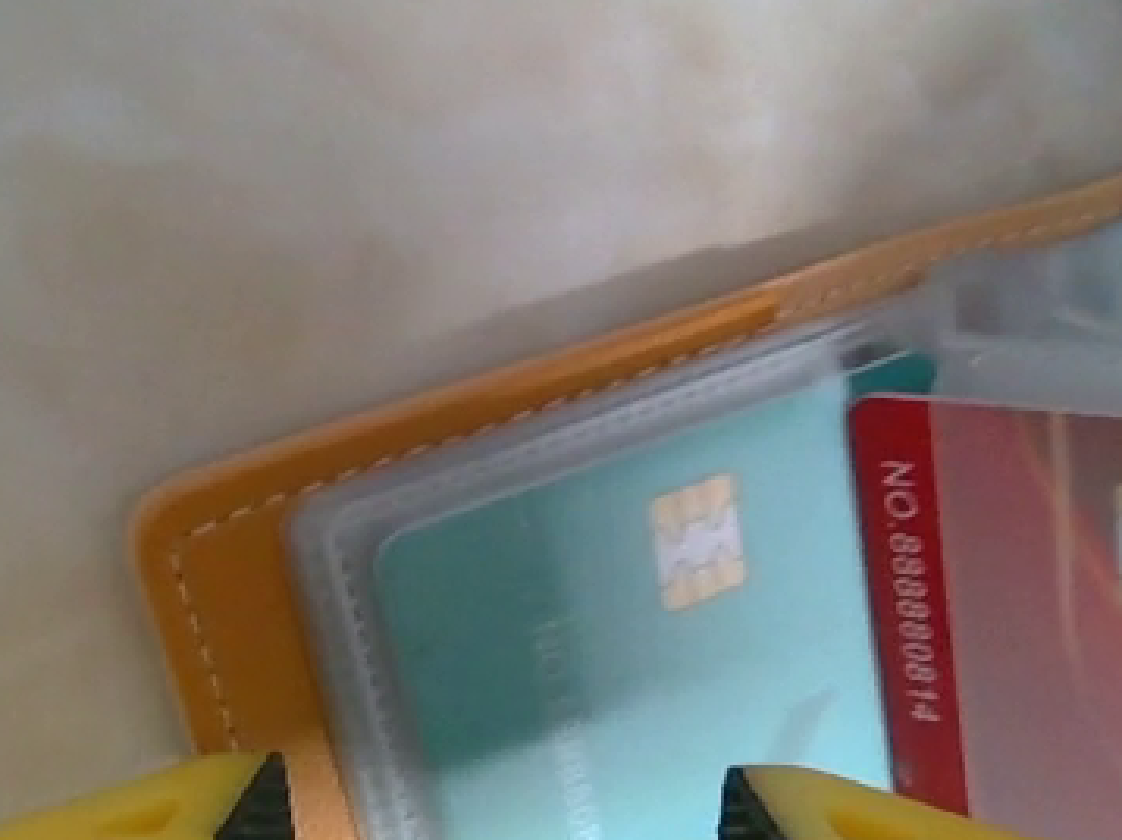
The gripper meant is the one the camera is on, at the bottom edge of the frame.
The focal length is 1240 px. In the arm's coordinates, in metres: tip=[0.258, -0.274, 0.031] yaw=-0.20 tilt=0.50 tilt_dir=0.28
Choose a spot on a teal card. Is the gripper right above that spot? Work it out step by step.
Teal card: pixel (637, 625)
Where the gripper would land: (436, 734)
Gap right in the picture ≈ 0.019 m
Gap up in the picture ≈ 0.008 m
Picture right, in the arm's axes = (cos(yaw), sin(yaw)) = (cos(-0.20), sin(-0.20)) = (0.980, -0.199)
Picture up, in the arm's axes = (-sin(yaw), cos(yaw)) = (0.199, 0.980)
Move = gap right * picture right + gap up * picture up = 0.019 * (0.980, -0.199) + 0.008 * (0.199, 0.980) = (0.020, 0.004) m
New position = tip + move = (0.258, -0.274) + (0.020, 0.004) = (0.278, -0.270) m
Length of the move = sqrt(0.020^2 + 0.004^2) = 0.02040 m
Lined up (within 0.02 m)? 0.02040 >= 0.02, so no
